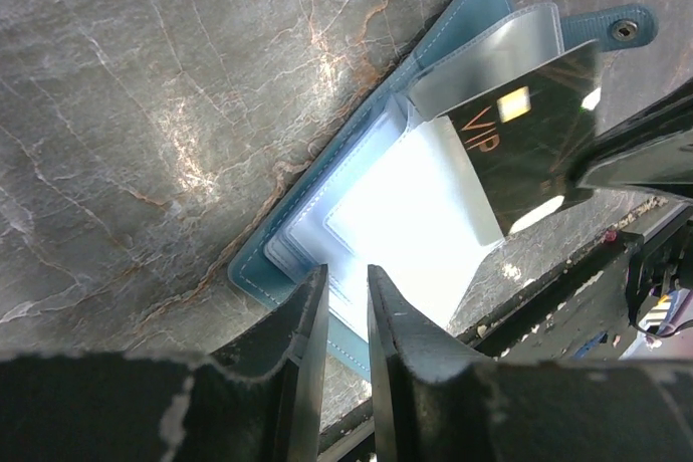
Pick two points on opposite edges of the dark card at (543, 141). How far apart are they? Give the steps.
Physical span ≈ 4.5 cm
Edges: (476, 173), (595, 117)
Apparent span = √((595 − 476)² + (173 − 117)²) = 132 px
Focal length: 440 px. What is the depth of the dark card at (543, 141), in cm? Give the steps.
Depth = focal length × physical span ÷ apparent span = 440 × 4.5 ÷ 132 = 15.0 cm
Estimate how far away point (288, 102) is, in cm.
13.5
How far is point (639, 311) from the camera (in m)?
0.382
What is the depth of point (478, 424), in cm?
3.3
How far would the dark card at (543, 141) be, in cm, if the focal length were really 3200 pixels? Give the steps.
Depth = focal length × physical span ÷ apparent span = 3200 × 4.5 ÷ 132 = 109.1 cm
